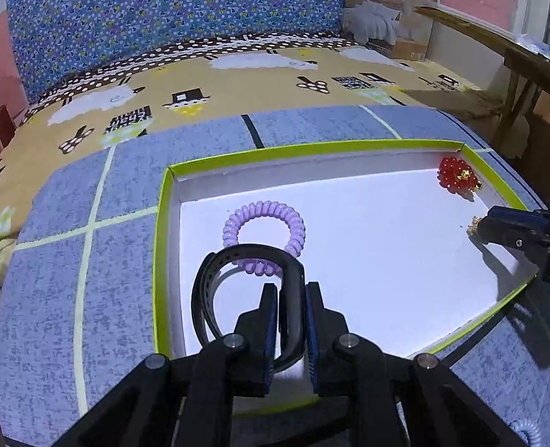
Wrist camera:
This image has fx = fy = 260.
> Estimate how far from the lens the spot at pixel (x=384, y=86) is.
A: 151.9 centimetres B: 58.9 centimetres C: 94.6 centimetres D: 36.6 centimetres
B
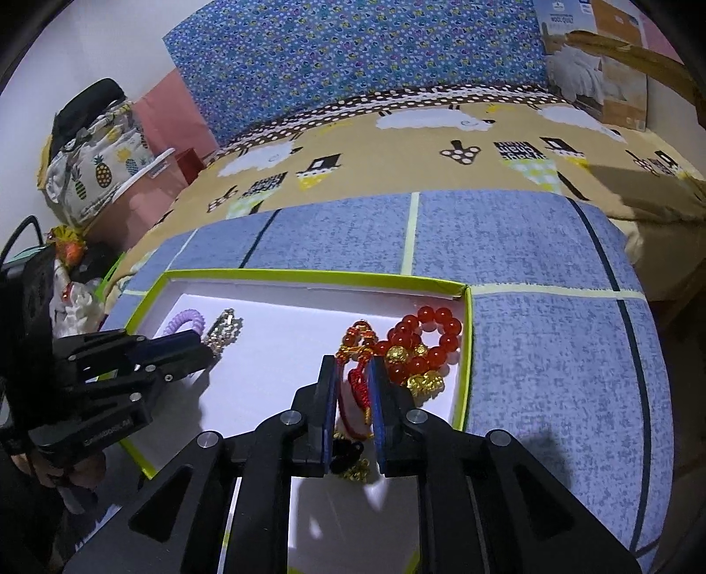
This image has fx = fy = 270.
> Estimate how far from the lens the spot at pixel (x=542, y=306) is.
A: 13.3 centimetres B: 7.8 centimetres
A
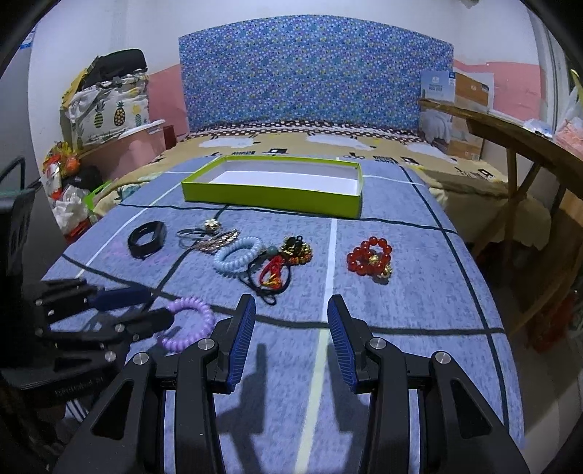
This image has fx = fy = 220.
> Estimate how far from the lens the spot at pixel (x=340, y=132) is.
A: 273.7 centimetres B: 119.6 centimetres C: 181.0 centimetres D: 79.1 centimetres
B
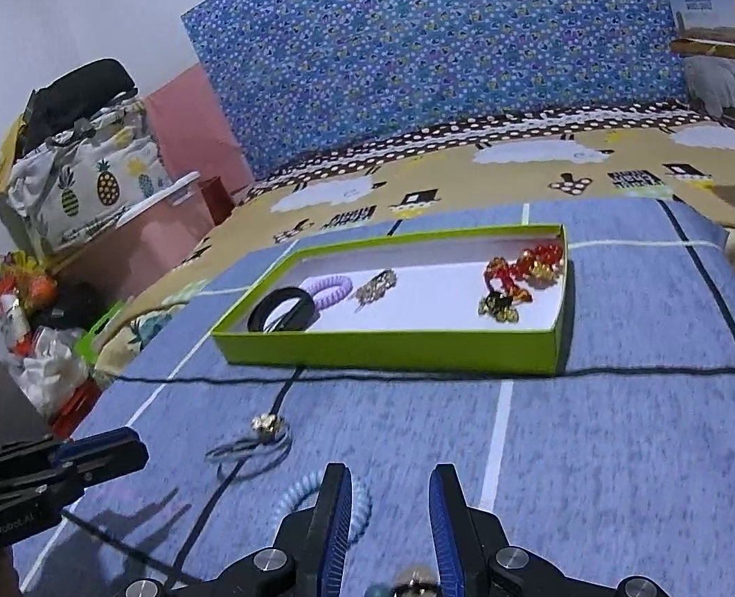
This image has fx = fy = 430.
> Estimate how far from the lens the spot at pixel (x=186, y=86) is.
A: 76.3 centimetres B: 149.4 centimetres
B
